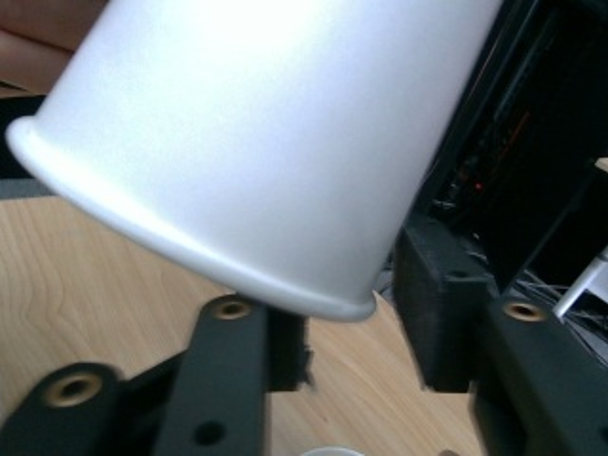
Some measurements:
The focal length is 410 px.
Q: What's the range from the camera to the point at (434, 59)? Round it. Write numbers in words.
A: Three inches
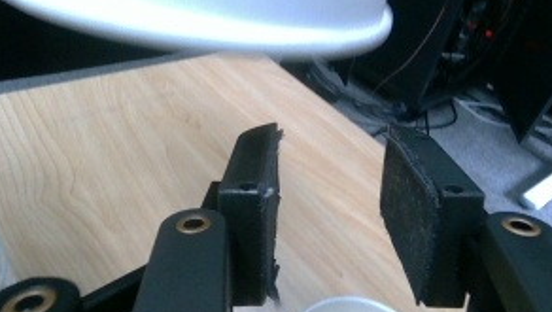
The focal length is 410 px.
Q: What's the range from the camera to the point at (189, 294)? Round it. Write numbers in words.
A: Two inches
